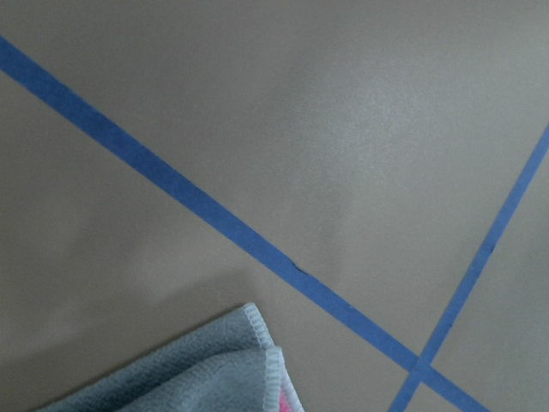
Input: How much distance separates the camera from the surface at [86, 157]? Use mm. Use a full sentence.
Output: Relative to the camera, the surface at [86, 157] sits at a depth of 159mm.
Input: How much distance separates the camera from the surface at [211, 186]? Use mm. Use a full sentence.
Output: Relative to the camera, the surface at [211, 186] sits at a depth of 177mm.
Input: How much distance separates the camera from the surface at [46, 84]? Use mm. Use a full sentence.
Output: Relative to the camera, the surface at [46, 84] sits at a depth of 153mm.
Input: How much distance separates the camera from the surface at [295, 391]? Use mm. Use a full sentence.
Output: Relative to the camera, the surface at [295, 391] sits at a depth of 195mm.
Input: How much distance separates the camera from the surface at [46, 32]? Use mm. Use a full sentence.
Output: Relative to the camera, the surface at [46, 32] sits at a depth of 153mm.
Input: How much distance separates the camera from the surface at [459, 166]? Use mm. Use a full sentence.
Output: Relative to the camera, the surface at [459, 166] sits at a depth of 225mm.
